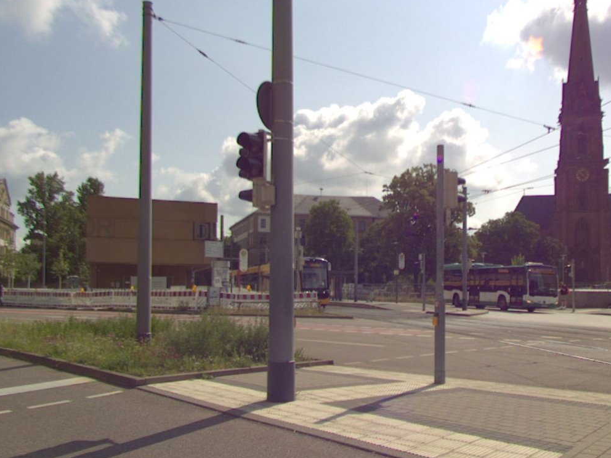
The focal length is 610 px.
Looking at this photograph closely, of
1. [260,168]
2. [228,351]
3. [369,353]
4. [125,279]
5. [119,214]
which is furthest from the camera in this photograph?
[125,279]

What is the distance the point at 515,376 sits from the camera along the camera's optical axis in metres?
9.84

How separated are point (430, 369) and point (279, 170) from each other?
17.2 ft

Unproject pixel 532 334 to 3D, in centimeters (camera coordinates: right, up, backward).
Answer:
(729, -329, -1891)

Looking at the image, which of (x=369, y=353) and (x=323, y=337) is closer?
(x=369, y=353)

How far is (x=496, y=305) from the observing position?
39.6 meters

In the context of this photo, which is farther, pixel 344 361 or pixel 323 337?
pixel 323 337

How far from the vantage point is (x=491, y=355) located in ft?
42.2

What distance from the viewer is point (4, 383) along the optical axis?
31.5 feet

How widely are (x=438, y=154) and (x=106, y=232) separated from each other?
134 ft

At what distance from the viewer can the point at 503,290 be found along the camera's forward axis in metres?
39.0

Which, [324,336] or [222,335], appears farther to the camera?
[324,336]

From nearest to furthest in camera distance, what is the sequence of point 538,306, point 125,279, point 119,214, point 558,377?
point 558,377 < point 538,306 < point 119,214 < point 125,279

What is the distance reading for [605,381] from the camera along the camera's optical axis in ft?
29.3

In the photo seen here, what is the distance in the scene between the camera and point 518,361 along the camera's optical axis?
11891 millimetres

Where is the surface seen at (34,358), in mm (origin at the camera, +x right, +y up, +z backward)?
(-4716, -2233, -11372)

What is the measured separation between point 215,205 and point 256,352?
37649 mm

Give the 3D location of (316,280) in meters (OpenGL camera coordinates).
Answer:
(0.81, -3.45, -42.35)

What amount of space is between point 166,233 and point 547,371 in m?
40.2

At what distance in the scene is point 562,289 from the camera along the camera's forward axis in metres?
43.4

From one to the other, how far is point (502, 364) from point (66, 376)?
7625 mm

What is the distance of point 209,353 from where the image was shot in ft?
35.5

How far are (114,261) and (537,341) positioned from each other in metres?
36.1
